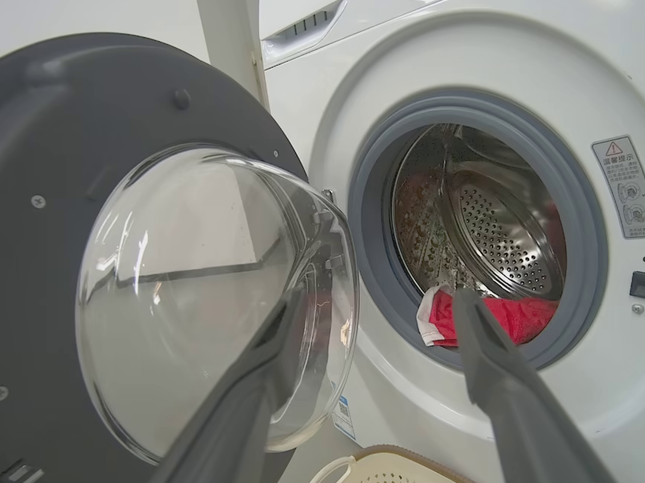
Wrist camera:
Q1. Which sits closer to the camera, the surface at (313, 171) or the surface at (599, 67), in this frame? Answer in a sentence.
A1. The closer one is the surface at (599, 67).

Q2. Could you estimate how far the clothes near (525, 317) is from the camera (inches)? Answer in a sentence.
A2. Its depth is about 15.8 inches.

Q3. How far is the surface at (434, 361) from where the picture was taken (inches)? Tell me briefly.
A3. Somewhere near 18.5 inches.

Q4. Checking: how far is the surface at (147, 303) from my camera right now (inches)? Answer in a sentence.
A4. Its depth is about 9.5 inches.

Q5. Straight-line distance, the surface at (313, 171) to the clothes near (525, 317) (inches)? Answer in a sentence.
A5. They're about 13.1 inches apart.

